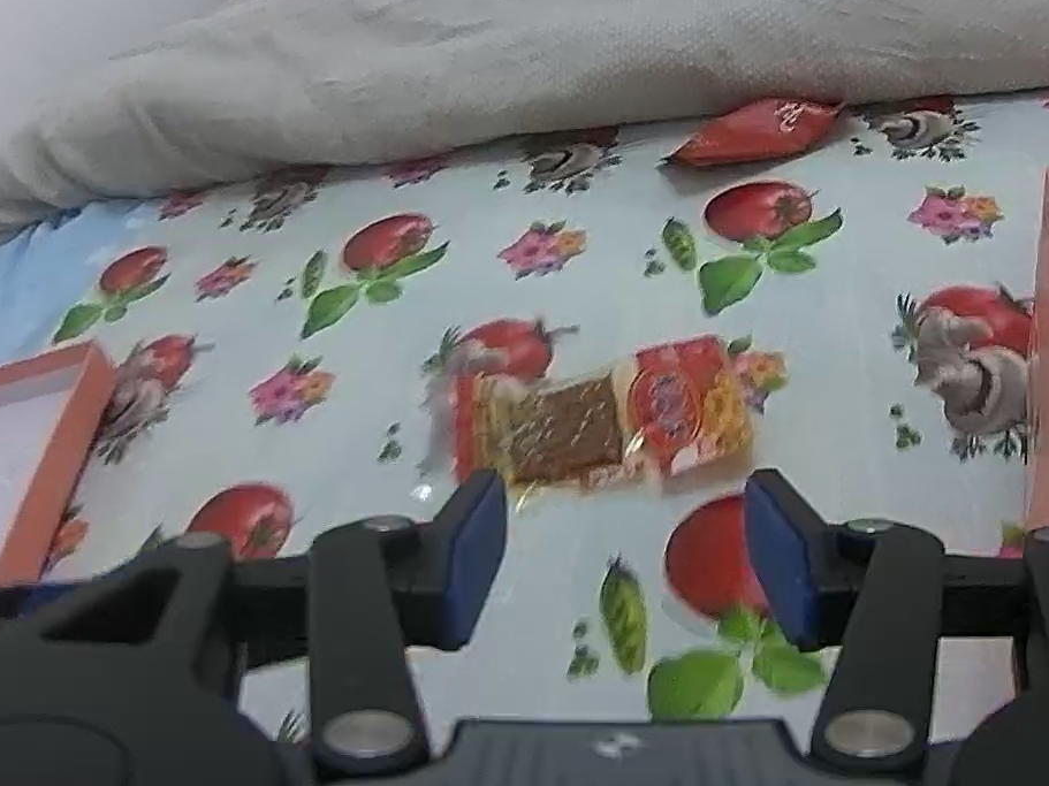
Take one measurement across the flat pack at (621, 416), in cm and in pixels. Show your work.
Actual span ≈ 14.5 cm
Edge pixels: (454, 442), (743, 398)
Apparent span = √((743 − 454)² + (442 − 398)²) = 292 px
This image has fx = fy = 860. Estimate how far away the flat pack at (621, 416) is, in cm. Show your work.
Distance = focal length × actual span / apparent span = 860 × 14.5 / 292 = 42.7 cm
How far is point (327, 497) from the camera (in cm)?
40.4
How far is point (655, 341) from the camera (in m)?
0.45
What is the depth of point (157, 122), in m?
0.69
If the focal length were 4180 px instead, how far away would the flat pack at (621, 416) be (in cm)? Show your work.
Distance = focal length × actual span / apparent span = 4180 × 14.5 / 292 = 207.6 cm
